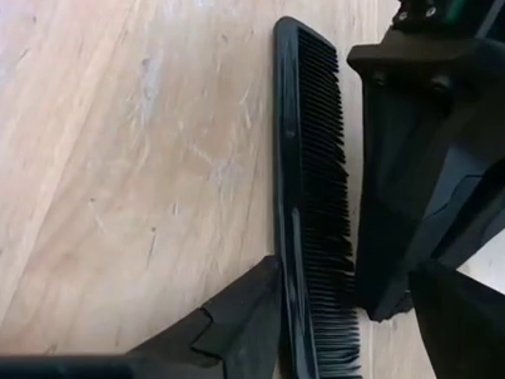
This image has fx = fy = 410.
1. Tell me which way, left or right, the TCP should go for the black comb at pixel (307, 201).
left
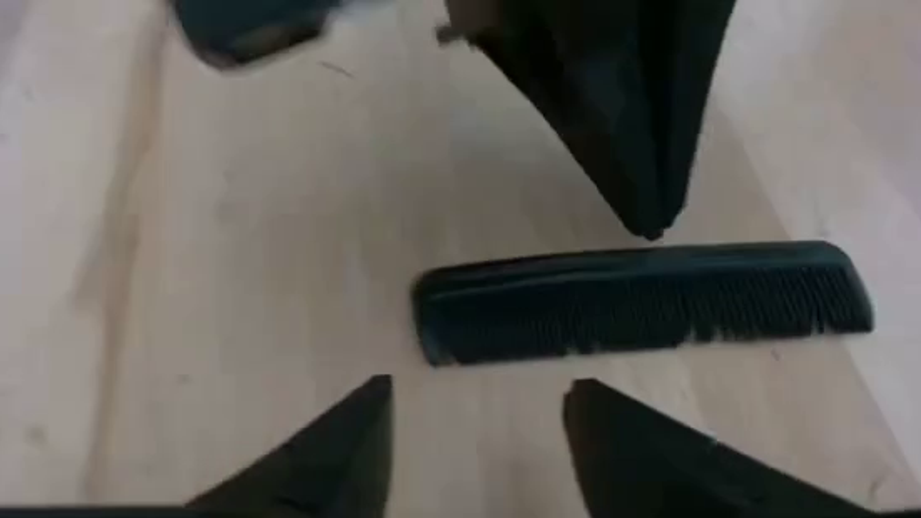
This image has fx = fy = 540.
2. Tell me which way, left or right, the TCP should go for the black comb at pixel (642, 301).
right
